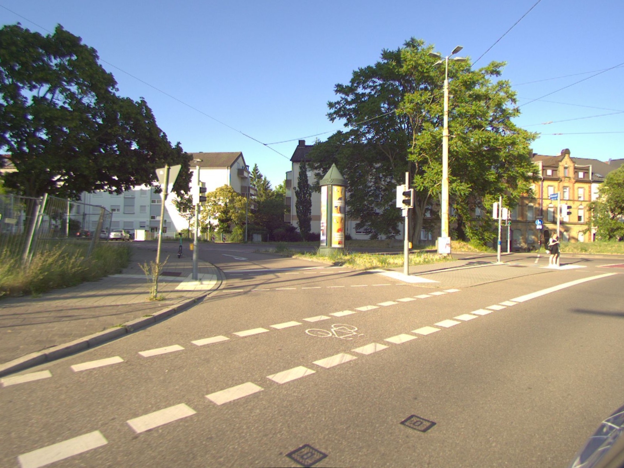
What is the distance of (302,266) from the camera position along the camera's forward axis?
54.5ft

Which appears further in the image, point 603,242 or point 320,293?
point 603,242

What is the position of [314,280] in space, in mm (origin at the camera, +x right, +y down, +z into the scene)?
(66, 1396, 12124)

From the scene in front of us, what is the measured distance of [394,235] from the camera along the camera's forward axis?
4640 cm

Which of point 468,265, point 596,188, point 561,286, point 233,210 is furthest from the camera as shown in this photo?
point 596,188

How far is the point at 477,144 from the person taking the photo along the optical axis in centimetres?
3374

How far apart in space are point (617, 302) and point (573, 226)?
6388 cm

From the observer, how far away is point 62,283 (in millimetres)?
8906

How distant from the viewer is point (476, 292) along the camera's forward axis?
9601 millimetres

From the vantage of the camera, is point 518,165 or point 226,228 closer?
point 518,165

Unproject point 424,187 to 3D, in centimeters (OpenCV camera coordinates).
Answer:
(1048, -417, 3633)

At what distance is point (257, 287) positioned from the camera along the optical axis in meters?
10.6

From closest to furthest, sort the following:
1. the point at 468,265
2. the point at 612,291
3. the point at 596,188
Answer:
the point at 612,291, the point at 468,265, the point at 596,188

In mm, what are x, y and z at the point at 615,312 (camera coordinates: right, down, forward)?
(5832, 1449, 7594)

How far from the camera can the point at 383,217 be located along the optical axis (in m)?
38.8

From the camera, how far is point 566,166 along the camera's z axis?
6230 centimetres

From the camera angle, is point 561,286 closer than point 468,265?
Yes

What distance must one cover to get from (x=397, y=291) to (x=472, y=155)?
27.6 meters

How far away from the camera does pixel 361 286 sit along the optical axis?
10.5m

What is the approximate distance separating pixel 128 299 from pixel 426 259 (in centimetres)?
1437

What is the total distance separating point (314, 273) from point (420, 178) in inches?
864

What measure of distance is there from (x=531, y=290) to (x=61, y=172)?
67.9ft

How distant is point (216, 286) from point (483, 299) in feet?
22.3
